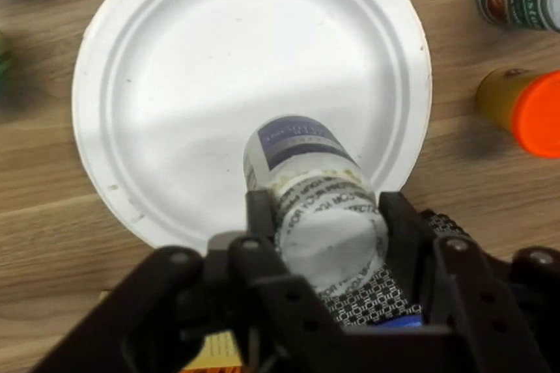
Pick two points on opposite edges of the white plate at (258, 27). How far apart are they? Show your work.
Real size: about 21.2 cm
Opposite edges: (75, 131), (419, 22)
Size in the image = sqrt((419 - 75)^2 + (131 - 22)^2) = 361 px
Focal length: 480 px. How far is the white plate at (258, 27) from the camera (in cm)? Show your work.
Distance from the camera = focal length * real size / size in the image = 480 * 21.2 / 361 = 28.2 cm
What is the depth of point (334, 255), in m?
0.160
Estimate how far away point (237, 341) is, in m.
0.122
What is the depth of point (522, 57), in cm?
31.4
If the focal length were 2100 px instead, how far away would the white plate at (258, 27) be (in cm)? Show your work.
Distance from the camera = focal length * real size / size in the image = 2100 * 21.2 / 361 = 123.3 cm
